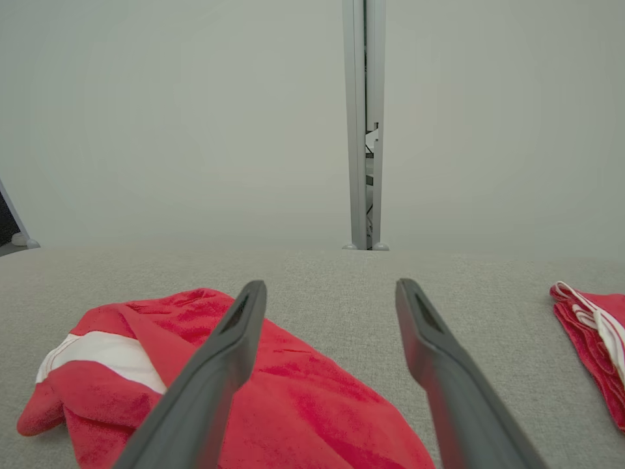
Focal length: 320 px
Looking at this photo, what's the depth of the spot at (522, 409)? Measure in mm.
About 194 millimetres
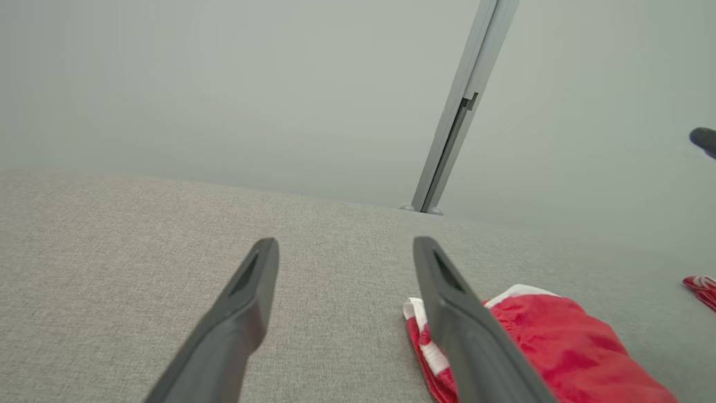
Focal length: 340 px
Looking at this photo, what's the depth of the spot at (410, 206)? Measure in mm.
About 788 millimetres
